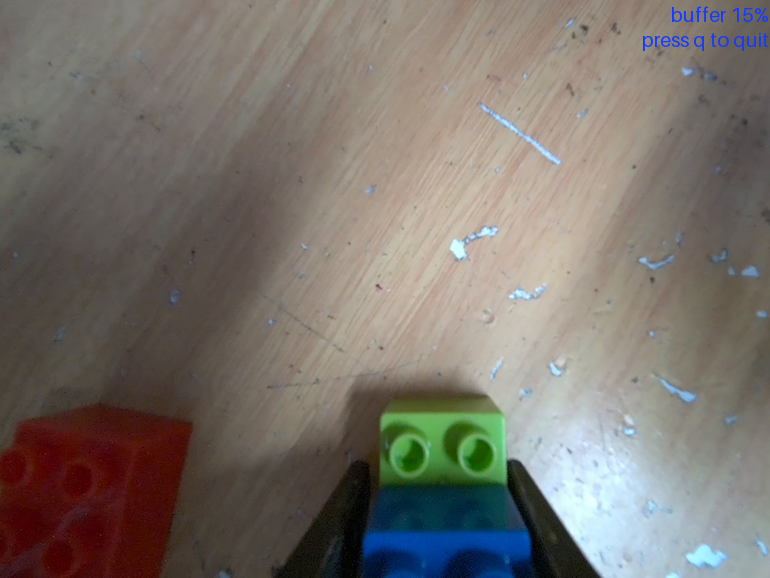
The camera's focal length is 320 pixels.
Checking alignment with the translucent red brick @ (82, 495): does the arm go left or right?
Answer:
left
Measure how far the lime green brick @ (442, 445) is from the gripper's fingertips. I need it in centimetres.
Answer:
2.4
